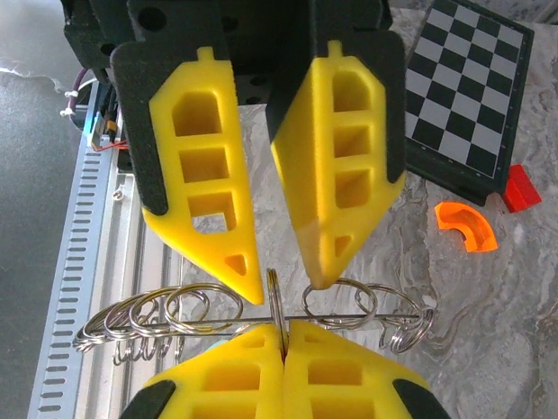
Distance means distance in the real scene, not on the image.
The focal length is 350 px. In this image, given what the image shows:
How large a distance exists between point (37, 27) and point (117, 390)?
494 mm

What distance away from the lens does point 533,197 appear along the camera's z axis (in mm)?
472

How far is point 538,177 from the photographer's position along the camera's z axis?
1.730 feet

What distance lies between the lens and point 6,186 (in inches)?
15.72

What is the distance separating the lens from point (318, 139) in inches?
3.54

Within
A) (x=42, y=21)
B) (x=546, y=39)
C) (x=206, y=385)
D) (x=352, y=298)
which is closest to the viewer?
(x=206, y=385)

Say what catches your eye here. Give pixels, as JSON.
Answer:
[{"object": "keyring", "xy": [274, 288]}]

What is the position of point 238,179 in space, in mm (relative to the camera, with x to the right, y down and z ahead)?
(-10, -7, 86)

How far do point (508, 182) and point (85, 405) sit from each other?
56.9cm

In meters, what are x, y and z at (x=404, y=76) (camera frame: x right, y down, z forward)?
(0.034, -0.036, 0.093)

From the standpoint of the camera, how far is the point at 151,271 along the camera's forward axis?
38.8 cm

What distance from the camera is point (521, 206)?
47.5 centimetres

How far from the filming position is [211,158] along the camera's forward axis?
8.7cm

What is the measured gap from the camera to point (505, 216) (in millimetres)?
489

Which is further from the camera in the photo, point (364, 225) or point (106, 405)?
point (106, 405)

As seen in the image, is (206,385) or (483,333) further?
(483,333)

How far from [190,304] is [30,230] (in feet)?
0.645
